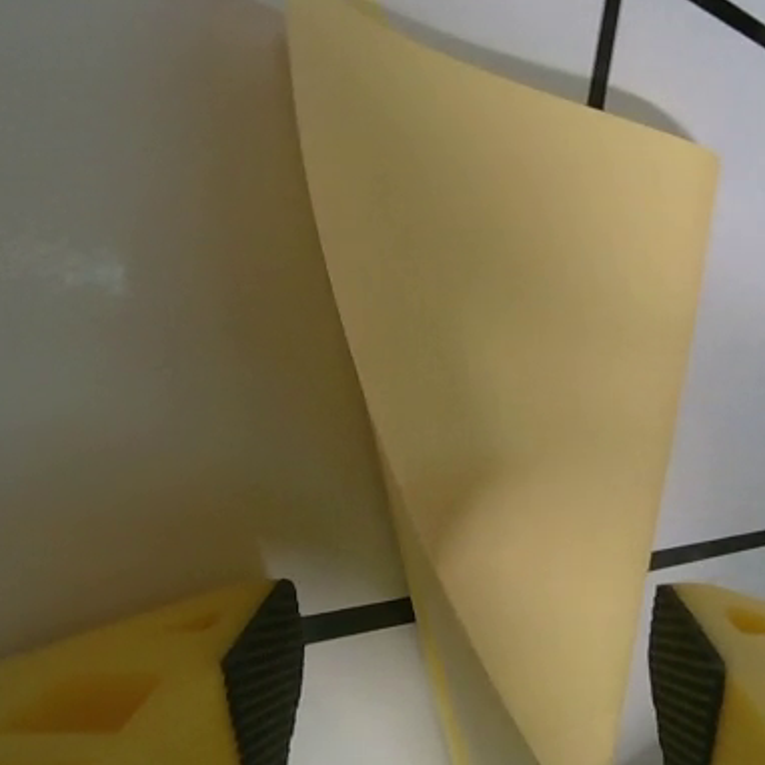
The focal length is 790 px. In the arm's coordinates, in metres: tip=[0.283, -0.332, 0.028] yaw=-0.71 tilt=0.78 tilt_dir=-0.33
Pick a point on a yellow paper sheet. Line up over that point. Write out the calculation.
Yellow paper sheet: at (515, 233)
Going straight down, the gripper lands at: (385, 563)
Error right in the picture ~ 0.022 m
Error up in the picture ~ 0.044 m
Picture right, in the arm's axes = (cos(yaw), sin(yaw)) = (cos(-0.71), sin(-0.71)) = (0.758, -0.652)
Picture up, in the arm's axes = (-sin(yaw), cos(yaw)) = (0.652, 0.758)
Move = error right * picture right + error up * picture up = 0.022 * (0.758, -0.652) + 0.044 * (0.652, 0.758) = (0.045, 0.019) m
New position = tip + move = (0.283, -0.332) + (0.045, 0.019) = (0.328, -0.313) m
Distance to move = sqrt(0.045**2 + 0.019**2) = 0.049 m
Lined up to begin with (within 0.02 m)? 0.049 >= 0.02, so no
